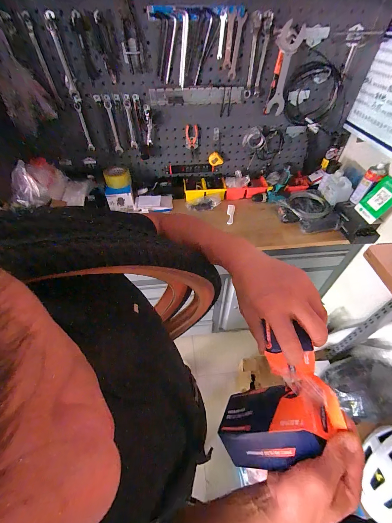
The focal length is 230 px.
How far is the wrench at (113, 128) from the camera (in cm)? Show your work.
Edges: (105, 94), (120, 154)
Actual size across the line of sight ≈ 26.6 cm
Size in pixels = √((120 - 105)² + (154 - 94)²) = 62 px
Depth = focal length × actual size / size in pixels = 230 × 26.6 / 62 = 98.7 cm
